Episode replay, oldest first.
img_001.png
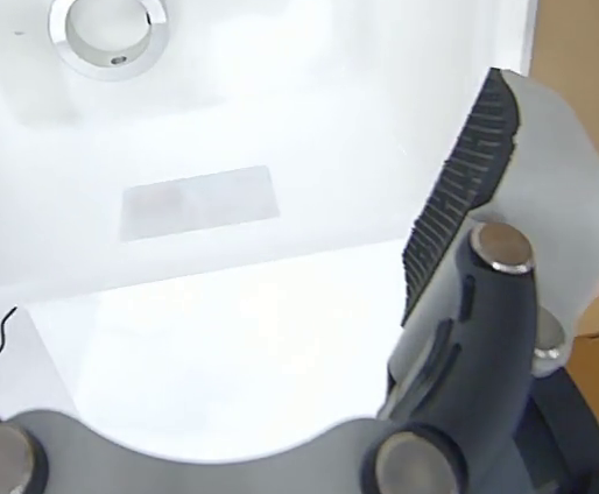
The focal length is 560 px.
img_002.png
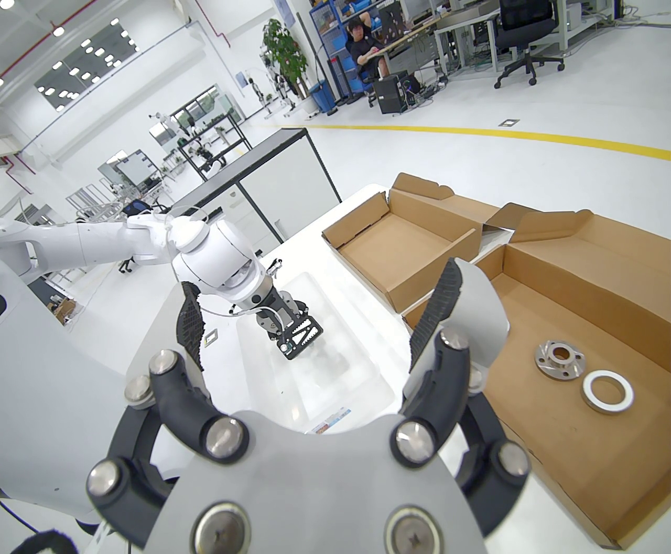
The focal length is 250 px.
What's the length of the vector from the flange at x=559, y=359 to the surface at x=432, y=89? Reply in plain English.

Around 419.6 cm, point to point.

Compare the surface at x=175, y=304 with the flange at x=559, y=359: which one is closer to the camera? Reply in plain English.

The surface at x=175, y=304 is in front.

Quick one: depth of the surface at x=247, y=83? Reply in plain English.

Roughly 494.4 cm from the viewpoint.

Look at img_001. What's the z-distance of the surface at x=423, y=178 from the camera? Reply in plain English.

Its depth is about 32.2 cm.

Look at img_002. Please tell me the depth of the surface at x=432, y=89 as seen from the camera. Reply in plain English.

About 336.2 cm from the camera.

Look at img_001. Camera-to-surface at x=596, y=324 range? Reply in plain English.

It's about 45.4 cm away.

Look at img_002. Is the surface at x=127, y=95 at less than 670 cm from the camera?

Yes.

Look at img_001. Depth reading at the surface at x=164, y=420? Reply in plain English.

Its depth is about 43.9 cm.

